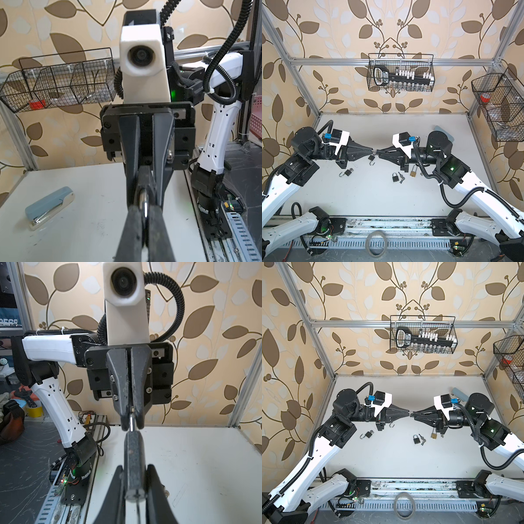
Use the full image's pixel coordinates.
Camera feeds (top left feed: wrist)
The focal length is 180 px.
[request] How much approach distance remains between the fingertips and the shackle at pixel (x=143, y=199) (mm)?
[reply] 9mm
